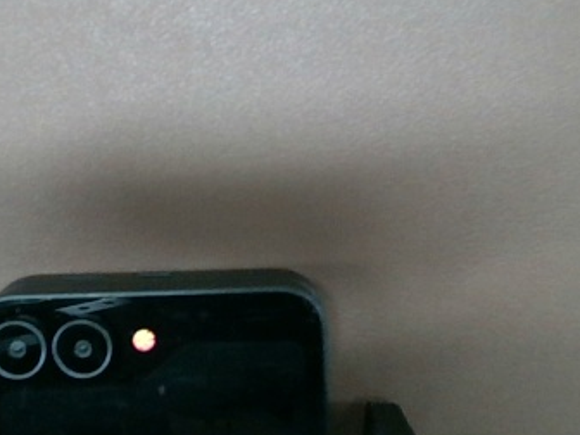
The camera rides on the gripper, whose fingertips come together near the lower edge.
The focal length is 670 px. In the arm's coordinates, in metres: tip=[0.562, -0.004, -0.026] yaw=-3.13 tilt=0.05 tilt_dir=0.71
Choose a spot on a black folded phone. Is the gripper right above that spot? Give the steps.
Black folded phone: pixel (147, 425)
Where the gripper would land: (168, 417)
Gap right in the image ≈ -0.001 m
Gap up in the image ≈ 0.015 m
Image right, in the arm's axes = (cos(yaw), sin(yaw)) = (cos(-3.13), sin(-3.13)) = (-1.000, -0.012)
Image up, in the arm's axes = (-sin(yaw), cos(yaw)) = (0.012, -1.000)
Move = gap right × image right + gap up × image up = -0.001 × (-1.000, -0.012) + 0.015 × (0.012, -1.000) = (0.001, -0.015) m
New position = tip + move = (0.562, -0.004) + (0.001, -0.015) = (0.563, -0.019) m
Length of the move = √(0.001² + (-0.015)²) = 0.015 m
Lined up (within 0.02 m)? 0.015 < 0.02, so yes
